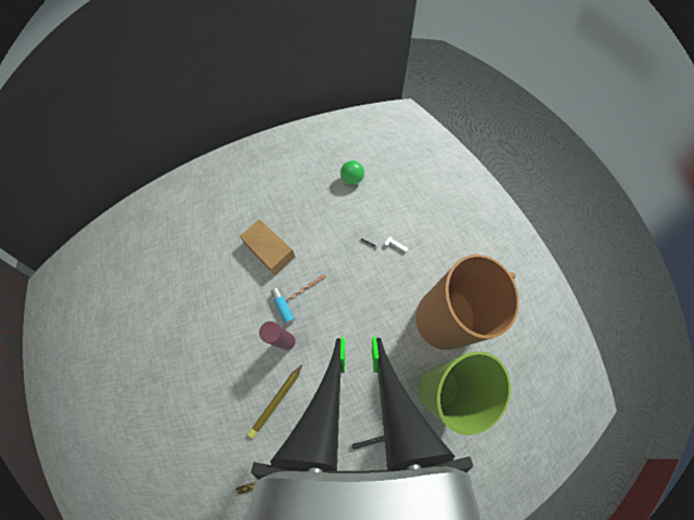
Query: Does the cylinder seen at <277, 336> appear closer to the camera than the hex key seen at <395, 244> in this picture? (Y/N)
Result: Y
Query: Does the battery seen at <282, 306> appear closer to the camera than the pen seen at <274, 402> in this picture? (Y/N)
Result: N
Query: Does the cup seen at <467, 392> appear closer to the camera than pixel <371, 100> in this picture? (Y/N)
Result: Y
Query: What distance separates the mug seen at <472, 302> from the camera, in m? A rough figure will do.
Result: 0.32 meters
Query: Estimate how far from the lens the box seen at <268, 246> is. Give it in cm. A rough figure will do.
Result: 34 centimeters
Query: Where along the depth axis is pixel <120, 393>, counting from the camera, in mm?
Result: 248 millimeters
